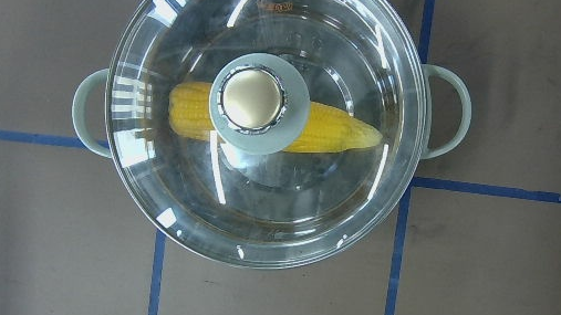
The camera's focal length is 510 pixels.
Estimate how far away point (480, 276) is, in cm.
51.9
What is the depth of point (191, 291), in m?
0.529
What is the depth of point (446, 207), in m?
0.515
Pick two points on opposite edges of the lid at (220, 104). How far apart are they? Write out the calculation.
Physical size ~ 23.8 cm
Opposite edges: (107, 100), (425, 112)
Size in the image = sqrt((425 - 107)**2 + (112 - 100)**2) = 318 px
